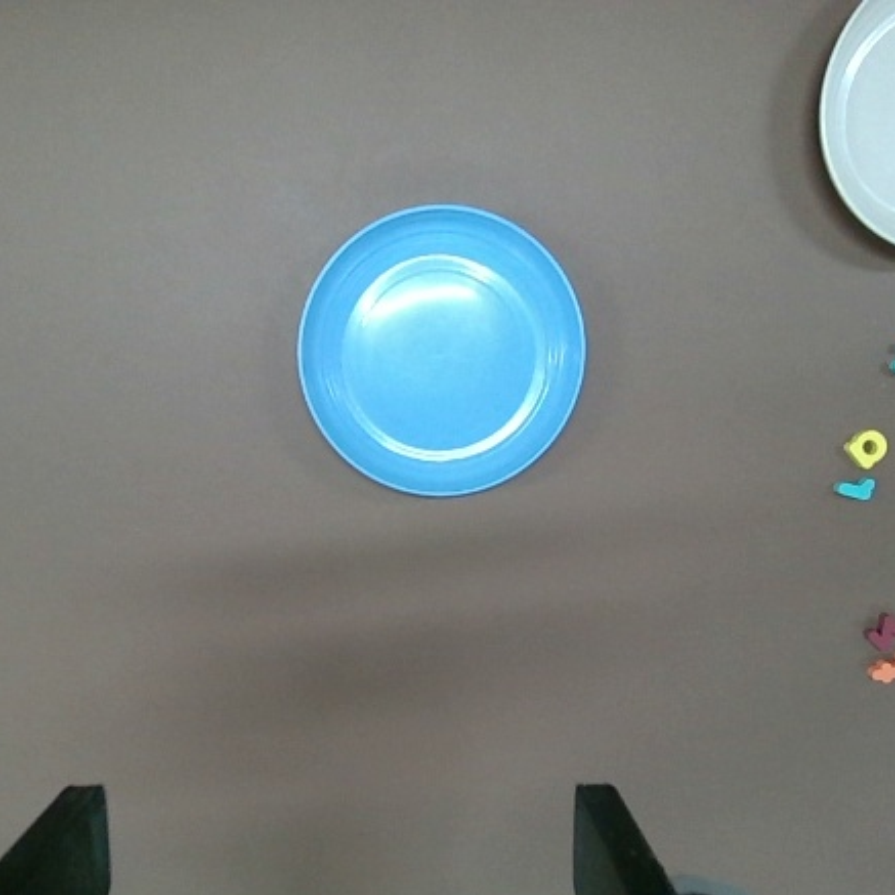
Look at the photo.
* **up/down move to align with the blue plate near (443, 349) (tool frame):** 5.3 in up
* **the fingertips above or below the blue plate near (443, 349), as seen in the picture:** below
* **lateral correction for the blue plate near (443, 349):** 1.8 in to the right
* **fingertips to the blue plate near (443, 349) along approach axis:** 16.2 in
